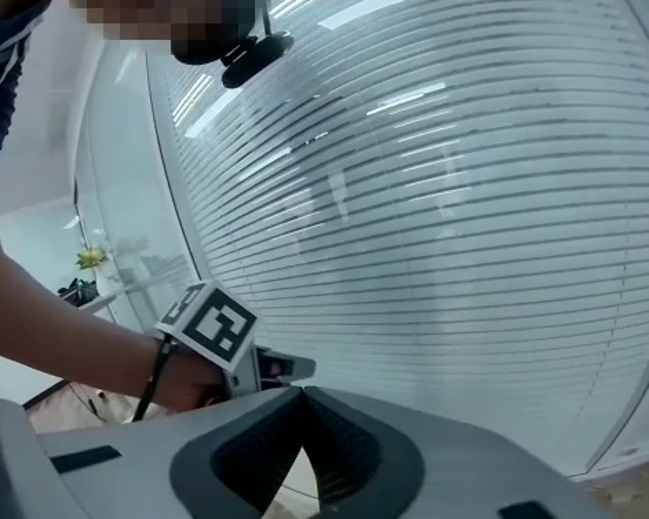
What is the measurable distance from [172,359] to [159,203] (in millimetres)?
603

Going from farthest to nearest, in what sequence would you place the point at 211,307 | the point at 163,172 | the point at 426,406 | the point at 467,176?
the point at 163,172 → the point at 426,406 → the point at 467,176 → the point at 211,307

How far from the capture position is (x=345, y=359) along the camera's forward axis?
0.438 m

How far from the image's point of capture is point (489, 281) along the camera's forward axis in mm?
280

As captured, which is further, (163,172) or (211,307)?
(163,172)

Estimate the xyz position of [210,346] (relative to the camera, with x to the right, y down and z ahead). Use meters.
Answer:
(-0.089, 0.067, 0.141)

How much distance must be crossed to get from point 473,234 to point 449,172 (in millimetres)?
96

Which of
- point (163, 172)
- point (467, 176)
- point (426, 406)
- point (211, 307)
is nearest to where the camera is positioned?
point (211, 307)

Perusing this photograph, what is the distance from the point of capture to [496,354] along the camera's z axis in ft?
0.966

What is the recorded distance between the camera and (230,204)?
44.8cm

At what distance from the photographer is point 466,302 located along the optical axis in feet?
0.993

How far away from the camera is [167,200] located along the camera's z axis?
1.740 ft

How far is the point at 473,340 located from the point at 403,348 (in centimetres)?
13.0

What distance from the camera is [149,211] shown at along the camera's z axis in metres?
0.526

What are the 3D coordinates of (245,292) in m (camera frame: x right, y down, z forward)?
(-0.206, 0.085, 0.518)

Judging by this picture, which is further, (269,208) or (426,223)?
(269,208)

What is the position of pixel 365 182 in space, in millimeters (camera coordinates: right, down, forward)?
(64, -120, 314)

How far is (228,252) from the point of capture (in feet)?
1.659

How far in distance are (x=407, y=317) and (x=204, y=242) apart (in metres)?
0.549

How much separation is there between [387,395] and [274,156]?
0.560 meters

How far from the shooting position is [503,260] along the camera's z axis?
0.866 feet

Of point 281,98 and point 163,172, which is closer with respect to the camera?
point 281,98

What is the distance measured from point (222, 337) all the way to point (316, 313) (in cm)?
29.7
